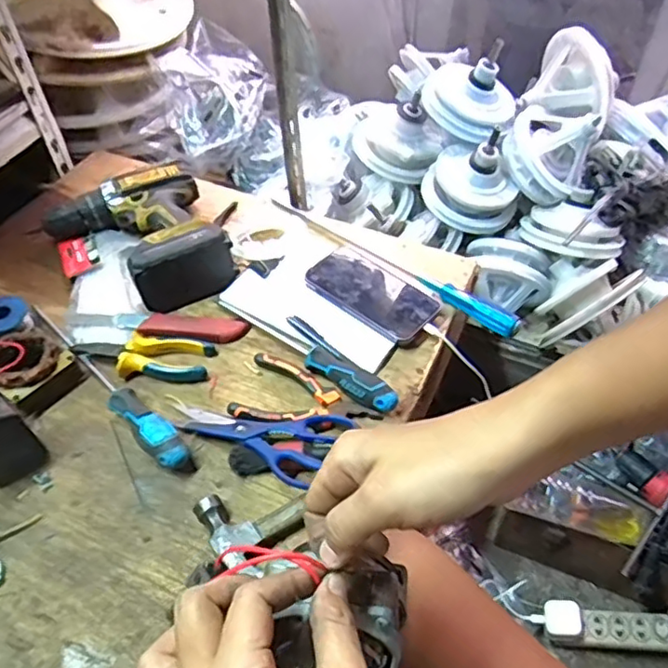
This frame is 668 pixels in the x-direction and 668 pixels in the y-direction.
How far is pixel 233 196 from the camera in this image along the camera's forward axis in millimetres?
891

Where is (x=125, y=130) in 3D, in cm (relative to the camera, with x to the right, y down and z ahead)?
(-33.1, -32.3, 104.4)

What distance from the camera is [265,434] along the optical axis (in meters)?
0.610

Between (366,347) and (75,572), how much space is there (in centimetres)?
36.3

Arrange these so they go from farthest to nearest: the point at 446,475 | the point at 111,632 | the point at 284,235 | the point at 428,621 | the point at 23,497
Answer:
the point at 284,235 > the point at 23,497 > the point at 111,632 > the point at 428,621 > the point at 446,475

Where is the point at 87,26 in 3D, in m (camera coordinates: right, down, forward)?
(-0.366, -0.459, 0.998)

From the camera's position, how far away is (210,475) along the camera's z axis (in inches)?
23.83

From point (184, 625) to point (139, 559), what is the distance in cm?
32.1

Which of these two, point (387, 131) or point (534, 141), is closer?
point (534, 141)

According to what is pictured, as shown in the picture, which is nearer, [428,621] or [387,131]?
[428,621]

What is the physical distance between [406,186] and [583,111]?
279 millimetres

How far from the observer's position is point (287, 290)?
0.756 m

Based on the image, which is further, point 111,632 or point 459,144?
point 459,144

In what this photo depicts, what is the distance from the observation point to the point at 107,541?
566 millimetres

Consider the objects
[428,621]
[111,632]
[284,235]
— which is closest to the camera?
[428,621]

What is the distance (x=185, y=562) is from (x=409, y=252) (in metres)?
0.469

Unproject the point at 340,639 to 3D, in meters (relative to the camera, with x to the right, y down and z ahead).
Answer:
(0.003, 0.135, 0.260)

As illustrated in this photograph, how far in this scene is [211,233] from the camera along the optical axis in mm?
720

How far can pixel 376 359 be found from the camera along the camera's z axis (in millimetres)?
687

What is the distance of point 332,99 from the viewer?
116.5 cm

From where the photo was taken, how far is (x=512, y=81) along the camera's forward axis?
1.079 m

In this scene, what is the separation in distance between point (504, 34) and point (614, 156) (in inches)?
13.62

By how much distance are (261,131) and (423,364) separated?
0.584 meters
